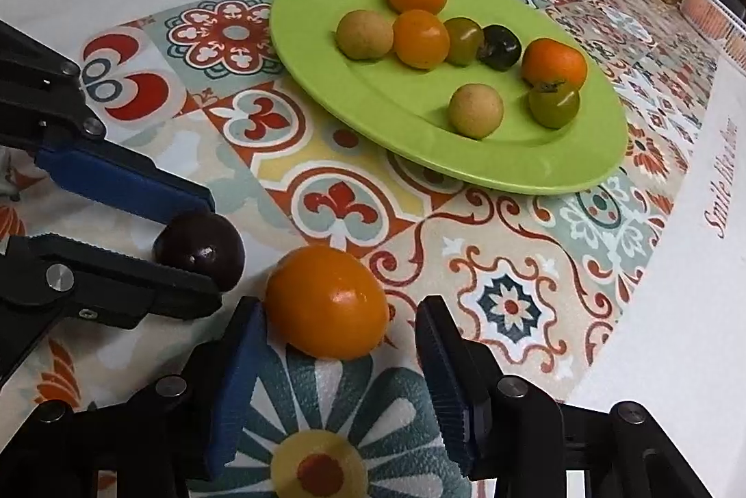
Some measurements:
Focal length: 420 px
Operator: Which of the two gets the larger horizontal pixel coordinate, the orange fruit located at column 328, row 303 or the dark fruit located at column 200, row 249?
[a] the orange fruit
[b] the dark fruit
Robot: [a]
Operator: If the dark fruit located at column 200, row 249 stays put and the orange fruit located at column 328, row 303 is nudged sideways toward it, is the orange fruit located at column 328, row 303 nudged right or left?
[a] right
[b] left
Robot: [b]
